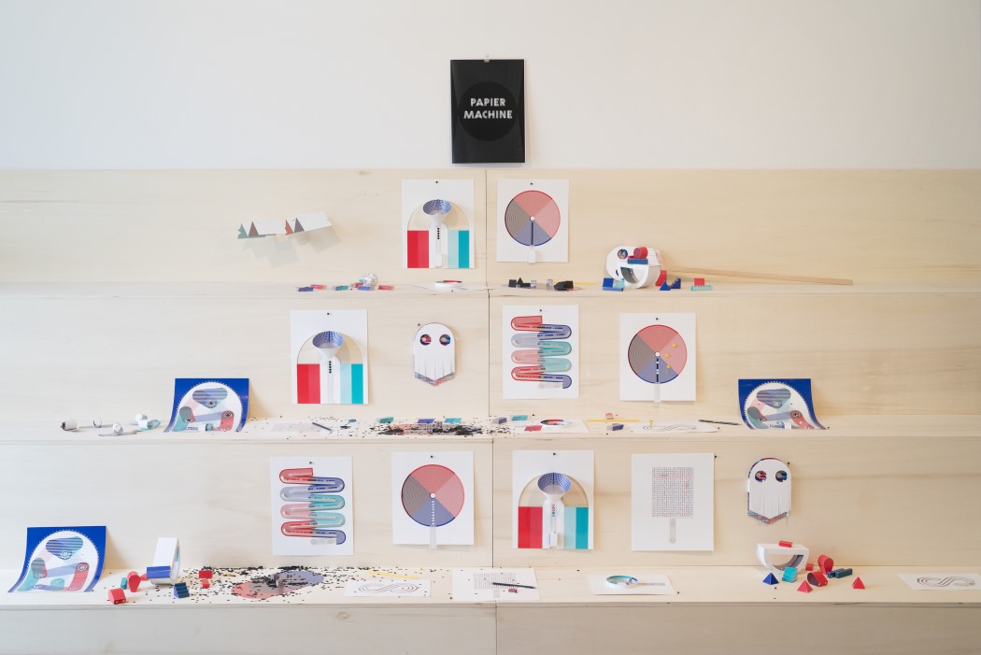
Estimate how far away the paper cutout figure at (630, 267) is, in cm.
434.9
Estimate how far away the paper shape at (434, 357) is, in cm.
419.5
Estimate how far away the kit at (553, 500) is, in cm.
355.7
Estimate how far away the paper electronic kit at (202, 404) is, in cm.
373.3
